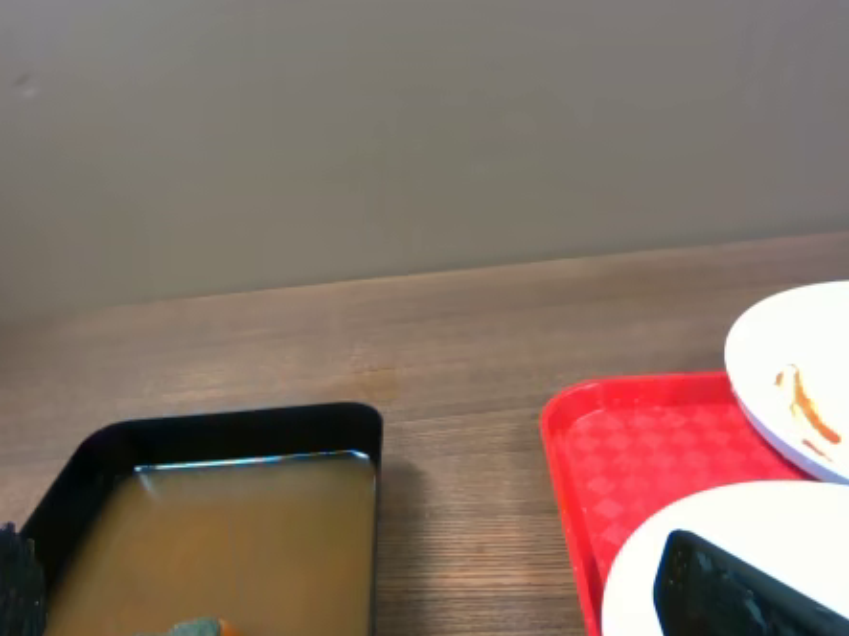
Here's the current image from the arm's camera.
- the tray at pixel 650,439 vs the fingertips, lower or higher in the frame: higher
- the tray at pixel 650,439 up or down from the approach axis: down
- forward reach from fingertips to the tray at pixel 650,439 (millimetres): 225
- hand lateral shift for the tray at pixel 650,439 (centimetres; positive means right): 17.4
